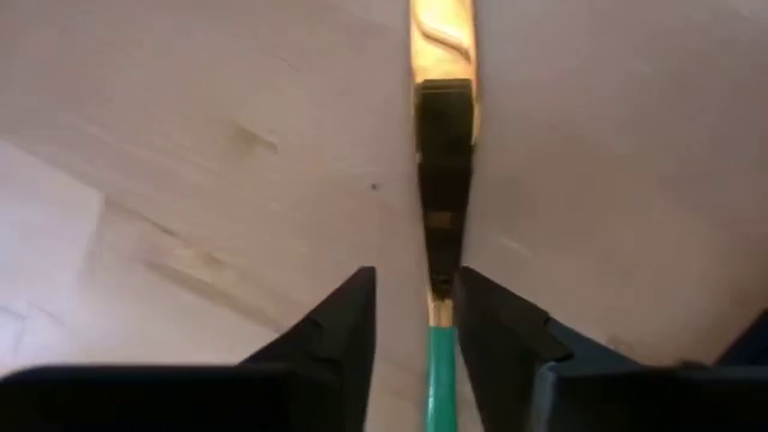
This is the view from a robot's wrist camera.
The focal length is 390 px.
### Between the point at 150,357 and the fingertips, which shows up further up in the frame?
the fingertips

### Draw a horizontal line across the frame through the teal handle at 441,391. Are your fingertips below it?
no

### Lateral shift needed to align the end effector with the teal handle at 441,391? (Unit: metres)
right by 0.010 metres

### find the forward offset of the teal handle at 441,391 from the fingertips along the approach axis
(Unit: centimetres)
1.2 centimetres

